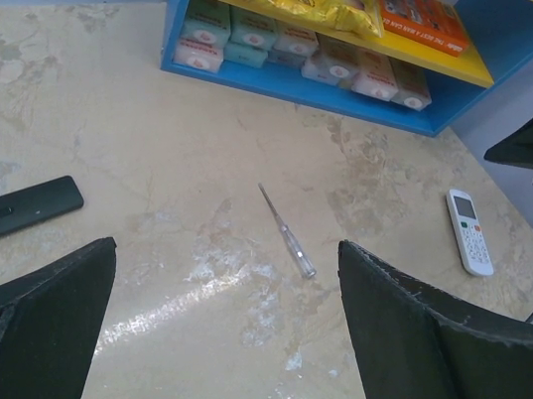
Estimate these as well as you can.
Compute the real length of the white remote at x=470, y=239. In cm, please. A rough figure will do.

Approx. 14cm

Between the white remote at x=470, y=239 and the thin screwdriver at x=307, y=269, which is at greater depth?

The white remote

